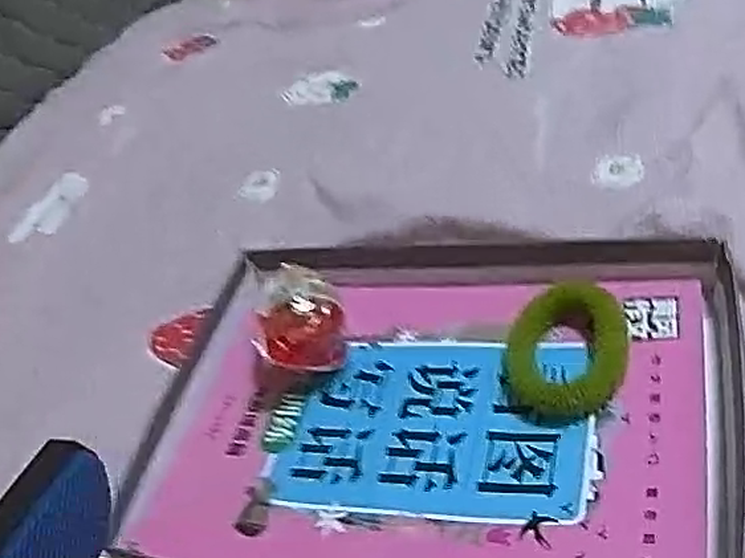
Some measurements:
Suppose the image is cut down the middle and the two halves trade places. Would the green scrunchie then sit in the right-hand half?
No
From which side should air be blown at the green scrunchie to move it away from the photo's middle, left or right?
Left
